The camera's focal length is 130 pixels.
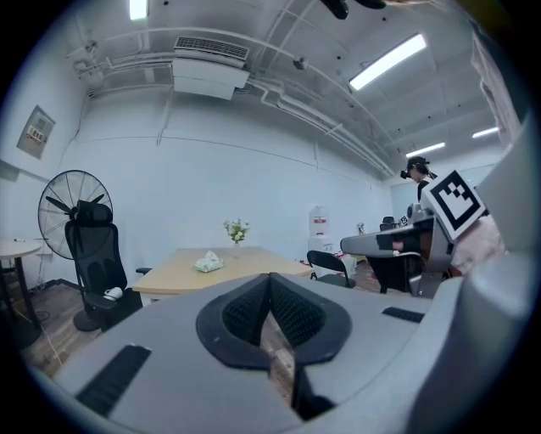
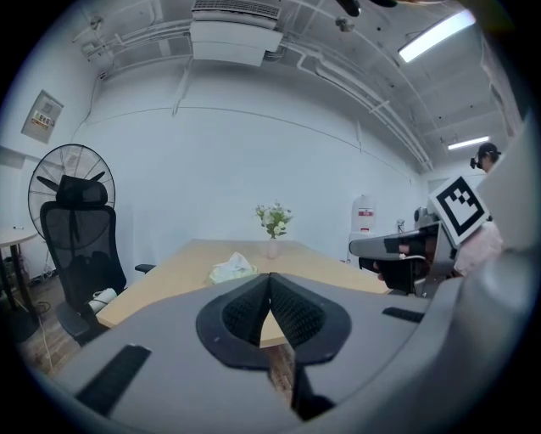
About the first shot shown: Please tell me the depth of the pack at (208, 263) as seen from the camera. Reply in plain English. About 69 cm.
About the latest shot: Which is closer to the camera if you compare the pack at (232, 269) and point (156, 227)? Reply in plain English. The pack at (232, 269) sits closer.
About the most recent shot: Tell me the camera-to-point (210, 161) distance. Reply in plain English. It's roughly 106 cm from the lens.
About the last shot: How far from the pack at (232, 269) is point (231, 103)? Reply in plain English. I'd say 162 cm.
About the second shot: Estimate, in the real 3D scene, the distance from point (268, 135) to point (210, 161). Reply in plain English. Looks like 66 cm.
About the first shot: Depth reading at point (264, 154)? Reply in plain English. Looks like 181 cm.
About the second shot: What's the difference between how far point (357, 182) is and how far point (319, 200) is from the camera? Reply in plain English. 21 cm, approximately.
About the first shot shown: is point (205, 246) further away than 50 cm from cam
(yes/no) yes
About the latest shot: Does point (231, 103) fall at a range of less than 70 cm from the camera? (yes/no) no
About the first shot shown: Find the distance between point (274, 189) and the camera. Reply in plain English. That's 183 cm.
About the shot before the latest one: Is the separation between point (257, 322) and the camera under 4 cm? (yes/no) no
